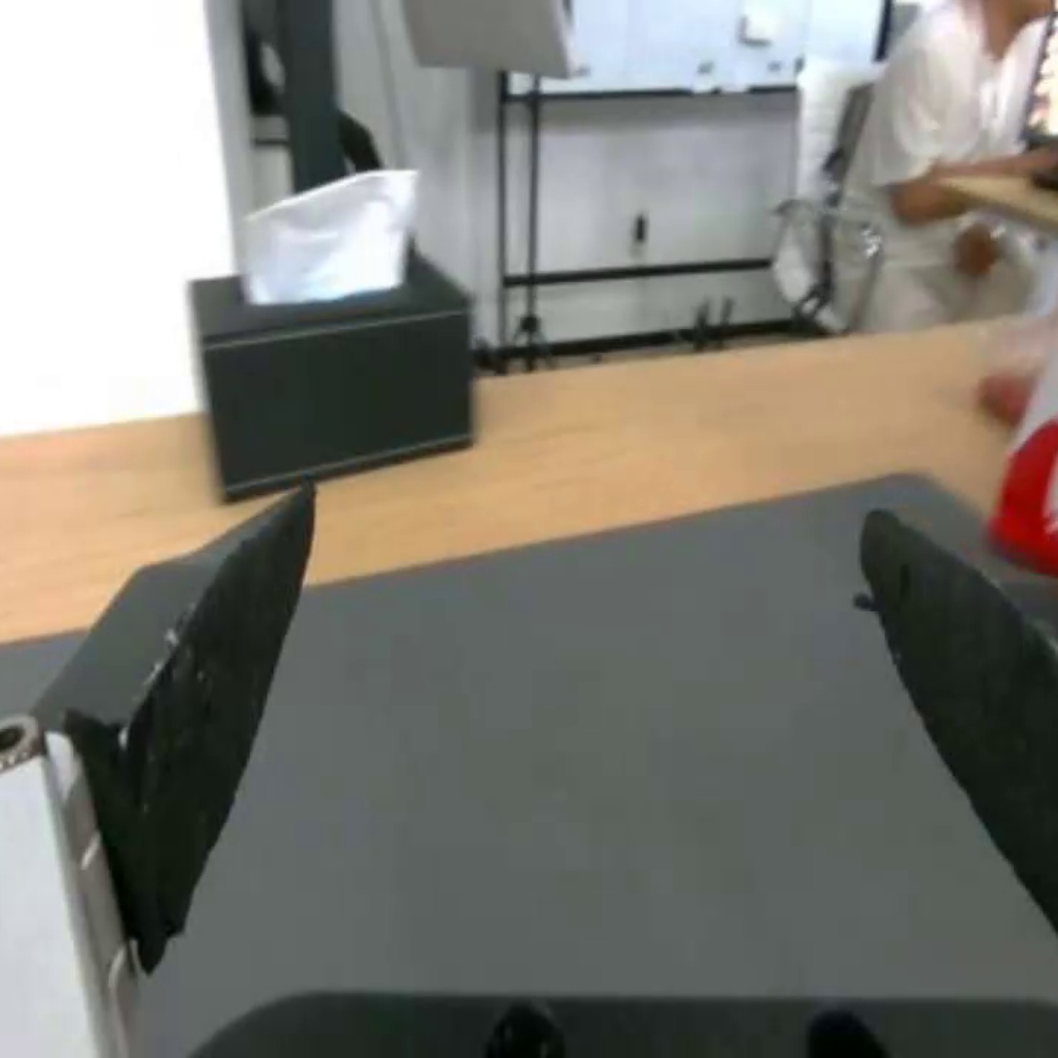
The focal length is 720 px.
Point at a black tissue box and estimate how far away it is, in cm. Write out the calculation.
Position in the image: (357, 384)
Edges: (206, 391), (471, 350)
Apparent size = √((471 − 206)² + (391 − 350)²) = 268 px
True size ≈ 17.6 cm
Distance from the camera = focal length × true size / apparent size = 720 × 17.6 / 268 = 47.3 cm
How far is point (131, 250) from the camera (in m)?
0.53
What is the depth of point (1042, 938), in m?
0.25
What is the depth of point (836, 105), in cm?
224.4
